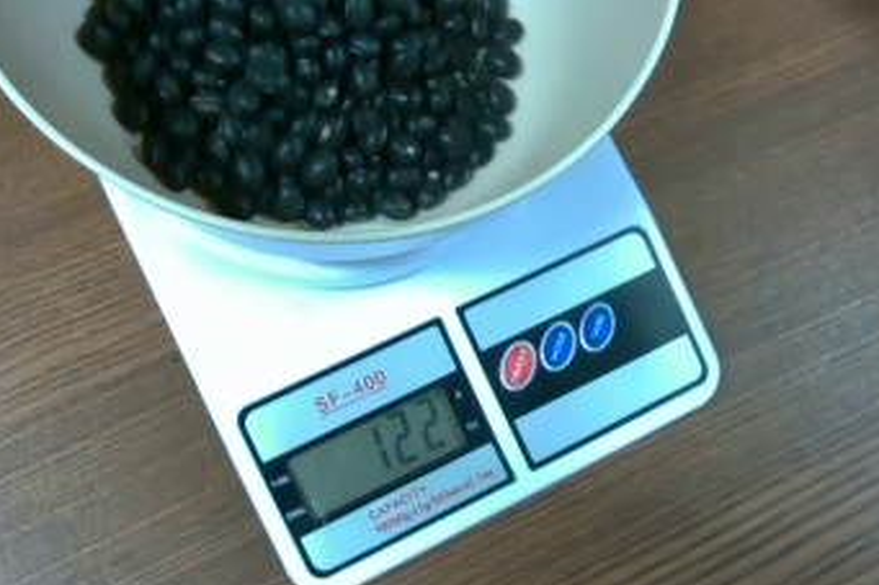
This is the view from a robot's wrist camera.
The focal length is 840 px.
From the display, which vertical direction in the image leads to the bean-filled bowl @ [331, 78]? Say up or down. up
is the display too wide for a gripper opening of 40 mm? no
